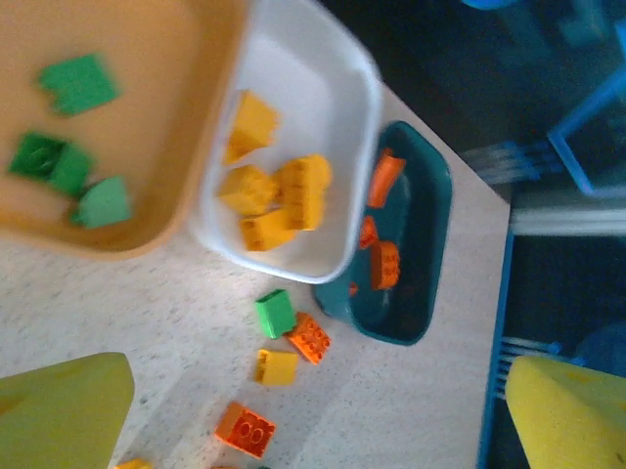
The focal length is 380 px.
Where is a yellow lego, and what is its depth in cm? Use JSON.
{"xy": [277, 366], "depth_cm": 37.3}
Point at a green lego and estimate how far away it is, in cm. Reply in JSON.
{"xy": [277, 315], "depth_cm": 37.3}
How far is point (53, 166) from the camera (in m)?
0.24
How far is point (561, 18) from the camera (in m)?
0.37
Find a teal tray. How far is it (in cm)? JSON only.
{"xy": [394, 315], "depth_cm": 49.0}
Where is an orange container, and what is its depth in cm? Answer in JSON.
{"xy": [170, 51], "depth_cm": 31.3}
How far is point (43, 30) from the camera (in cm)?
25.7
